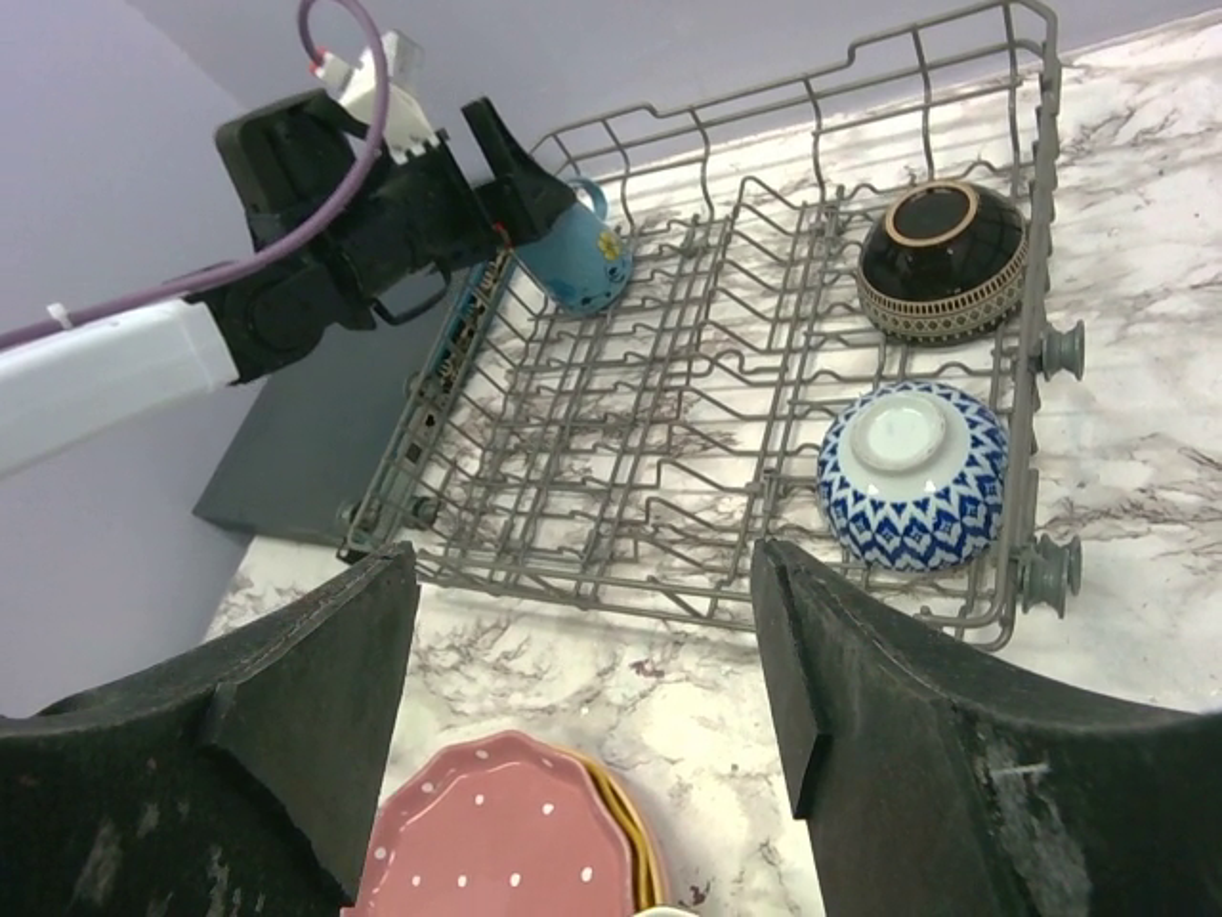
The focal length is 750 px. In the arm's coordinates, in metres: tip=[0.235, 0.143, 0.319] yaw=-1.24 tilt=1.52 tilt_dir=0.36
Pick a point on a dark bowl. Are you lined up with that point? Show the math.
Dark bowl: pixel (944, 256)
Spot straight below the gripper: (923, 826)
Gap right in the image ≈ 0.098 m
Gap up in the image ≈ 0.292 m
Image right, in the arm's axes = (cos(yaw), sin(yaw)) = (cos(-1.24), sin(-1.24)) = (0.325, -0.946)
Image up, in the arm's axes = (-sin(yaw), cos(yaw)) = (0.946, 0.325)
Move = gap right × image right + gap up × image up = 0.098 × (0.325, -0.946) + 0.292 × (0.946, 0.325) = (0.308, 0.002) m
Target = tip + move = (0.235, 0.143) + (0.308, 0.002) = (0.543, 0.145) m
Length of the move = √(0.308² + 0.002²) = 0.308 m
Lined up (within 0.02 m)? 0.308 ≥ 0.02, so no
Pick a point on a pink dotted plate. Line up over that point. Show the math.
Pink dotted plate: pixel (503, 830)
Spot straight below the gripper: (923, 826)
Gap right in the image ≈ -0.220 m
Gap up in the image ≈ 0.012 m
Image right, in the arm's axes = (cos(yaw), sin(yaw)) = (cos(-1.24), sin(-1.24)) = (0.325, -0.946)
Image up, in the arm's axes = (-sin(yaw), cos(yaw)) = (0.946, 0.325)
Move = gap right × image right + gap up × image up = -0.220 × (0.325, -0.946) + 0.012 × (0.946, 0.325) = (-0.060, 0.212) m
Target = tip + move = (0.235, 0.143) + (-0.060, 0.212) = (0.175, 0.355) m
Length of the move = √((-0.060)² + 0.212²) = 0.220 m
Lined up before moving (within 0.02 m)? 0.220 ≥ 0.02, so no
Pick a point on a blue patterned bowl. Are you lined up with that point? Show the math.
Blue patterned bowl: pixel (913, 453)
Spot straight below the gripper: (923, 826)
Gap right in the image ≈ 0.049 m
Gap up in the image ≈ 0.163 m
Image right, in the arm's axes = (cos(yaw), sin(yaw)) = (cos(-1.24), sin(-1.24)) = (0.325, -0.946)
Image up, in the arm's axes = (-sin(yaw), cos(yaw)) = (0.946, 0.325)
Move = gap right × image right + gap up × image up = 0.049 × (0.325, -0.946) + 0.163 × (0.946, 0.325) = (0.170, 0.007) m
Target = tip + move = (0.235, 0.143) + (0.170, 0.007) = (0.405, 0.150) m
Length of the move = √(0.170² + 0.007²) = 0.170 m
Lined up (within 0.02 m)? 0.170 ≥ 0.02, so no
